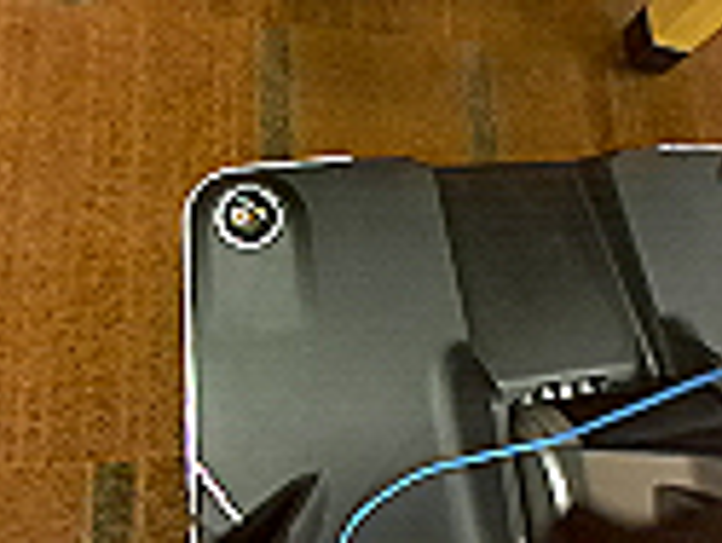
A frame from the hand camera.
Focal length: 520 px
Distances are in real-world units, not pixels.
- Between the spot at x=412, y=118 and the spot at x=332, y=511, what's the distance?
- The spot at x=412, y=118 and the spot at x=332, y=511 are 60.3 cm apart.
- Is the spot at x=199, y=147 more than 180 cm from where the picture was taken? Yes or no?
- no
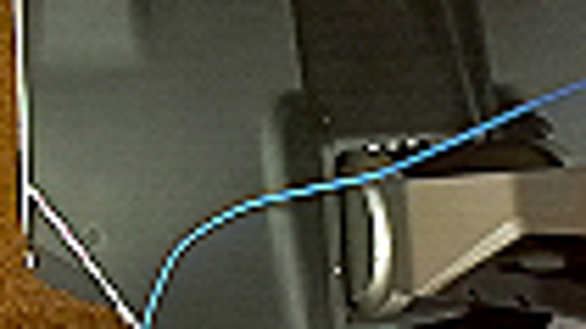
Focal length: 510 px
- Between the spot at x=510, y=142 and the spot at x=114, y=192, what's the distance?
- The spot at x=510, y=142 and the spot at x=114, y=192 are 30.9 cm apart.
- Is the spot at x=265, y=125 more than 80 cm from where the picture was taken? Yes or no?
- no
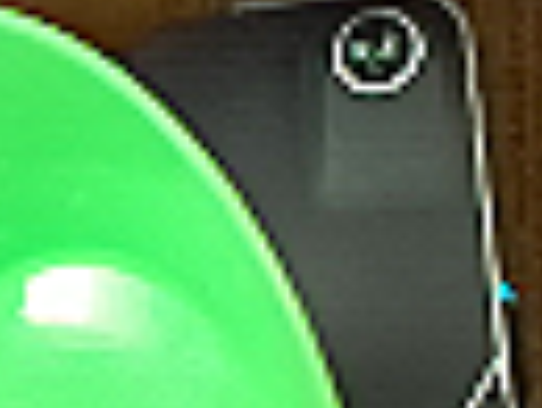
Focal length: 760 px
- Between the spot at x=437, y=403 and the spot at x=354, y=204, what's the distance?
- The spot at x=437, y=403 and the spot at x=354, y=204 are 12.5 cm apart.
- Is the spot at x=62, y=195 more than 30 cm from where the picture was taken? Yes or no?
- no
